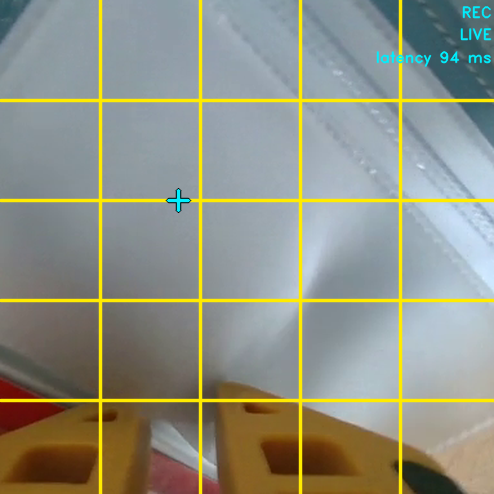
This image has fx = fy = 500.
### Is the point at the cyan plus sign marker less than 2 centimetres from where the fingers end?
no

